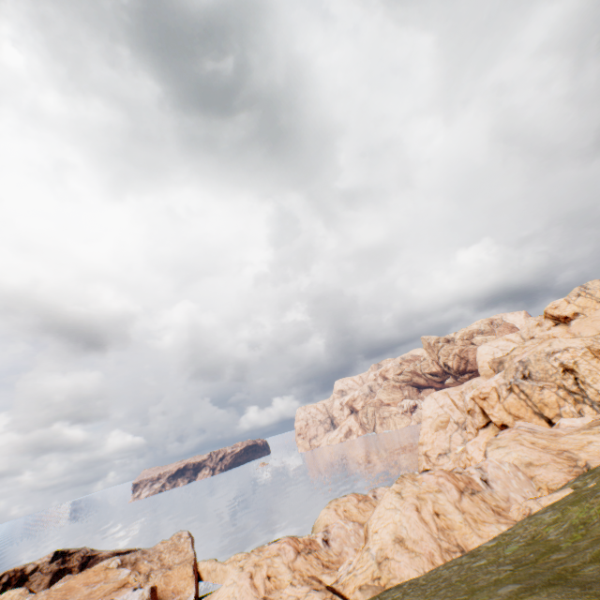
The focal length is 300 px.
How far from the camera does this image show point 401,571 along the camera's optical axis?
21812 millimetres

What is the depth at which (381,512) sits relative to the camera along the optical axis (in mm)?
26516

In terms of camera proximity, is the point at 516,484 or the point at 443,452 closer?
the point at 516,484

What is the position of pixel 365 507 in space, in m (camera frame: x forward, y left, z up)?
(48.41, -10.51, -33.51)

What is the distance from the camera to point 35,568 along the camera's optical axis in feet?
230

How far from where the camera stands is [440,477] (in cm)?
2798

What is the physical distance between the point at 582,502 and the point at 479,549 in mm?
7545

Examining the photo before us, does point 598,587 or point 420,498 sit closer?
point 598,587

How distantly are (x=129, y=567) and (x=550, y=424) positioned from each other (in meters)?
80.0

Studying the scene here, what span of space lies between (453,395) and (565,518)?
64.2 m

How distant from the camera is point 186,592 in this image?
159ft

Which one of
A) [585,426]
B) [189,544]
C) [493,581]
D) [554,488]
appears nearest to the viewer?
[493,581]

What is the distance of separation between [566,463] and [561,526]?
642 inches

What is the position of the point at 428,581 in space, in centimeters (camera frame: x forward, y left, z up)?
(1856, -798, -1743)

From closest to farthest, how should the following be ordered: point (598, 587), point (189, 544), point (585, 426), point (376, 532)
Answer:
point (598, 587)
point (376, 532)
point (585, 426)
point (189, 544)

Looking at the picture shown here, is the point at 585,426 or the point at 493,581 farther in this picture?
the point at 585,426

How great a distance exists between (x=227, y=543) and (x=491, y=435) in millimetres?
67007

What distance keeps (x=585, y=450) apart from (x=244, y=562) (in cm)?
3671

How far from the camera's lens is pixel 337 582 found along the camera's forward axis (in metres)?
23.8

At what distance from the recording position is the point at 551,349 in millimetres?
53500

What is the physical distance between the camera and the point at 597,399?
4725cm

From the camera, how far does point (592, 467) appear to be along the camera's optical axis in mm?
28672

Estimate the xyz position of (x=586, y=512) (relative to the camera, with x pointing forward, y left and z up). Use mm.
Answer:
(18562, -17721, -13139)
